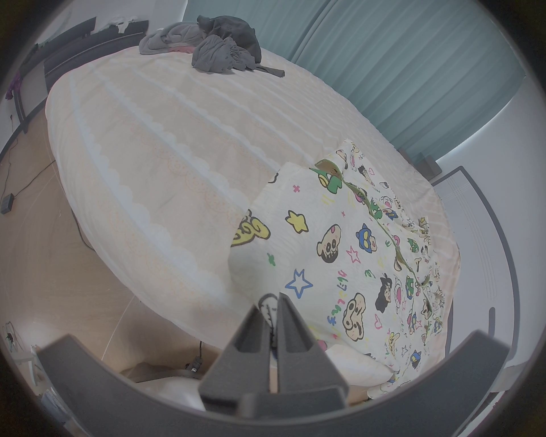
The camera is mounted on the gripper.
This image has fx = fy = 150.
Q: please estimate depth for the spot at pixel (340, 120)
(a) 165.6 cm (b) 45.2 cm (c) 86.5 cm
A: (b) 45.2 cm
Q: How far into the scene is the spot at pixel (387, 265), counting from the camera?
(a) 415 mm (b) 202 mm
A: (b) 202 mm
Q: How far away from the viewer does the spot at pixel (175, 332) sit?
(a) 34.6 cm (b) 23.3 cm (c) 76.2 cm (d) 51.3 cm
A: (a) 34.6 cm
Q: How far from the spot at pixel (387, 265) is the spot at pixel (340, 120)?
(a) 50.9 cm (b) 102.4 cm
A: (a) 50.9 cm
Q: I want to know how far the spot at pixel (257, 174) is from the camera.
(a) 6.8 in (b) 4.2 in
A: (a) 6.8 in
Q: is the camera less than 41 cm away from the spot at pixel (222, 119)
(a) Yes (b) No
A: (a) Yes
